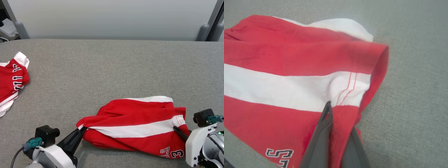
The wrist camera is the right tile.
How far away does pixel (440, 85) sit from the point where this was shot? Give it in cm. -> Approx. 12.2 cm.
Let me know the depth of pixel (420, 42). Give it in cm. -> Approx. 14.8 cm.
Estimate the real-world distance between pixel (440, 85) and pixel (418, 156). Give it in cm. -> Approx. 7.7 cm.
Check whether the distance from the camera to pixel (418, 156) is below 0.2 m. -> Yes.
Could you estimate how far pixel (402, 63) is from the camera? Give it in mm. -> Approx. 138 mm.
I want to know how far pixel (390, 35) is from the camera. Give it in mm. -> Approx. 159 mm.
